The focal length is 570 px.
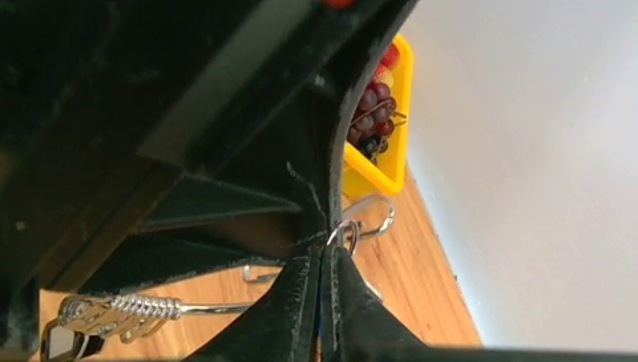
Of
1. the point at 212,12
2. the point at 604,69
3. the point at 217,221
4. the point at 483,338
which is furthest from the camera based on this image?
the point at 483,338

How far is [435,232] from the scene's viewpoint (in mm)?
746

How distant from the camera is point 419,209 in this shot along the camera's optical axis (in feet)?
2.430

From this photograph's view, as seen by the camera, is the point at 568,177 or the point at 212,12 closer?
the point at 212,12

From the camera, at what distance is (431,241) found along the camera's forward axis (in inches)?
28.72

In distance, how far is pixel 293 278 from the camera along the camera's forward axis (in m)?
0.115

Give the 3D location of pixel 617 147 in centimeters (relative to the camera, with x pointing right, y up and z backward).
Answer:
(33.3, 3.8, -63.3)

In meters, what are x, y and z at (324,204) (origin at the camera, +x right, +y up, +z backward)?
(0.001, -0.005, -0.131)

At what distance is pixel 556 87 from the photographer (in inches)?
26.05

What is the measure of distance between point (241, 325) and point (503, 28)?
672mm

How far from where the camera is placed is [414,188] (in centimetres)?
75.0

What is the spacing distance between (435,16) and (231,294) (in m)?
0.460

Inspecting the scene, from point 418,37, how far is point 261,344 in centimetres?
71.6

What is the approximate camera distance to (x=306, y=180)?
0.125 meters

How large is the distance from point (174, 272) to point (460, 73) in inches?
25.47

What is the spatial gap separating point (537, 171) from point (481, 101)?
10.9cm

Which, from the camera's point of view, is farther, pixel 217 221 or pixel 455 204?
pixel 455 204

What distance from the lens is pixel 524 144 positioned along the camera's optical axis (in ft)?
2.269

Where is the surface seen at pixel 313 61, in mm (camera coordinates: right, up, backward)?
(-1, 14, -68)

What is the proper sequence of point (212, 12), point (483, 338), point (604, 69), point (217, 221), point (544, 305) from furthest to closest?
point (483, 338) → point (544, 305) → point (604, 69) → point (217, 221) → point (212, 12)

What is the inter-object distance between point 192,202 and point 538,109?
2.089 feet

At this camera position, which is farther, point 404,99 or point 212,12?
point 404,99

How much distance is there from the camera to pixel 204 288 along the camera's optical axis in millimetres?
453
